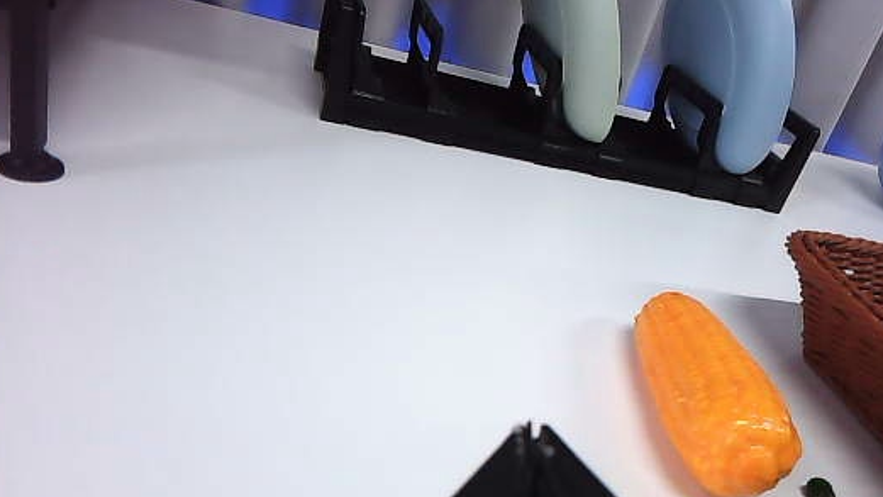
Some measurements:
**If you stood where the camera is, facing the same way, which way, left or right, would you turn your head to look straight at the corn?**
right

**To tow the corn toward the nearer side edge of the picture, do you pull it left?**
no

